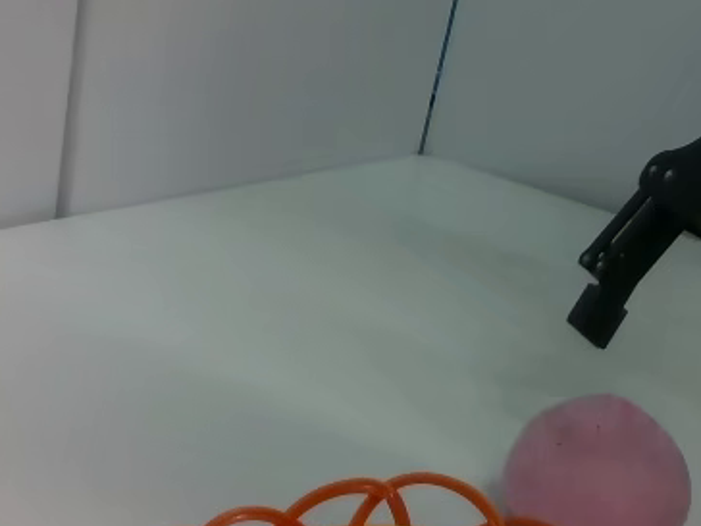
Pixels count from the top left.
Of pixel <320, 480> and pixel <232, 106>, which sits deeper in the scene? -> pixel <232, 106>
What's the length of the vector from pixel <176, 328> to pixel <232, 106>? I need it in centimetres. -> 21.6
Pixel <176, 328> or pixel <162, 87>: which one is nearer the camera? -> pixel <176, 328>
What's the distance to pixel <328, 118> from the camera position? I need it in centimetres. -> 77.4
Estimate depth: pixel <251, 128>. I need it in centimetres. -> 70.7
